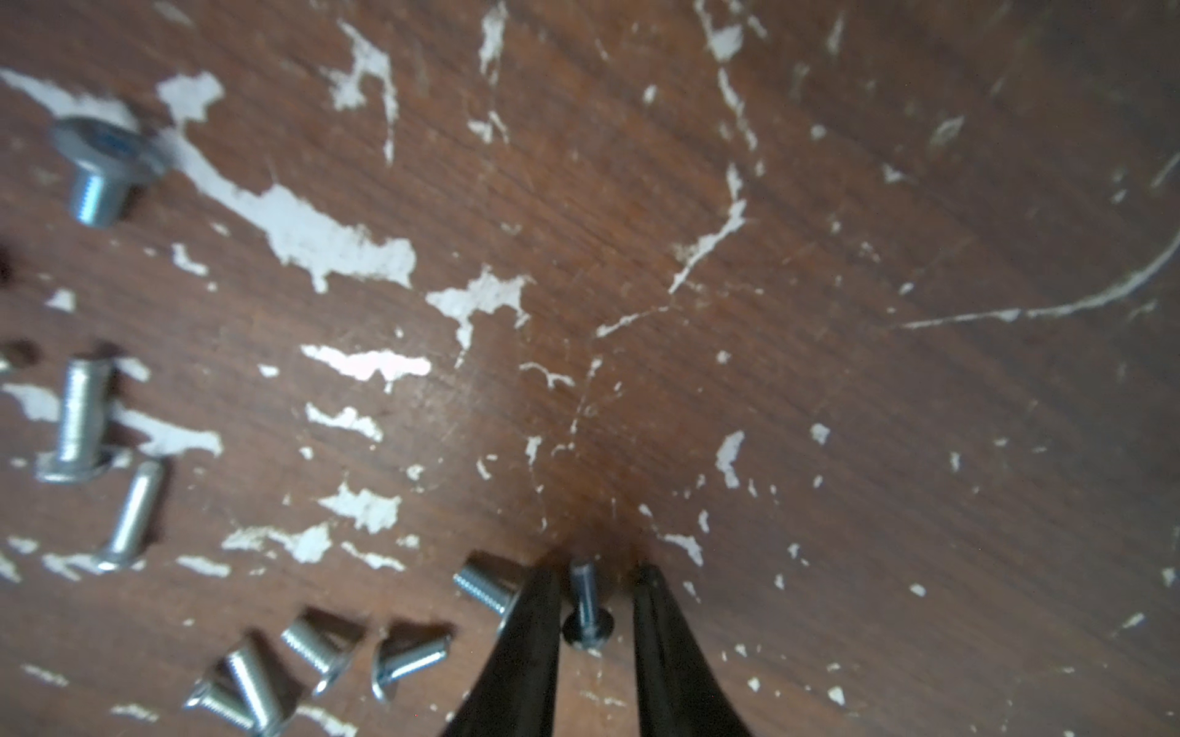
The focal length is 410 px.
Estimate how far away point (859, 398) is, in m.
0.084
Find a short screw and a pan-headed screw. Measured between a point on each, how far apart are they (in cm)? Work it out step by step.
Short screw: at (309, 643), depth ≈ 9.4 cm
Pan-headed screw: at (587, 627), depth ≈ 8.9 cm
Gap across the image ≈ 6.4 cm
Depth gap = 9.4 − 8.9 = 0.5 cm
Distance = √(gap across the image² + depth gap²) = √(6.4² + 0.5²) = 6.4 cm
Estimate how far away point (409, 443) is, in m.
0.085
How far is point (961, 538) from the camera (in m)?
0.094
